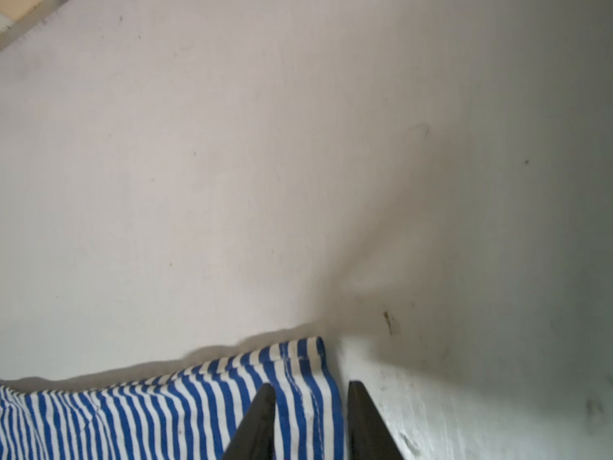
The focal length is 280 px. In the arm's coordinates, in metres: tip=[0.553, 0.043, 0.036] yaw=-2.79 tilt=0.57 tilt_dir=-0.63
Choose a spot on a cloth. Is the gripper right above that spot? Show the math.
Cloth: at (140, 436)
Going straight down, the gripper lands at: (322, 374)
Error right in the picture ≈ -0.106 m
Error up in the picture ≈ -0.050 m
Picture right, in the arm's axes = (cos(yaw), sin(yaw)) = (cos(-2.79), sin(-2.79)) = (-0.939, -0.344)
Picture up, in the arm's axes = (-sin(yaw), cos(yaw)) = (0.344, -0.939)
Move = error right × picture right + error up × picture up = -0.106 × (-0.939, -0.344) + (-0.050) × (0.344, -0.939) = (0.082, 0.083) m
New position = tip + move = (0.553, 0.043) + (0.082, 0.083) = (0.635, 0.126) m
Distance to move = √(0.082² + 0.083²) = 0.117 m
Lined up (within 0.02 m)? 0.117 ≥ 0.02, so no
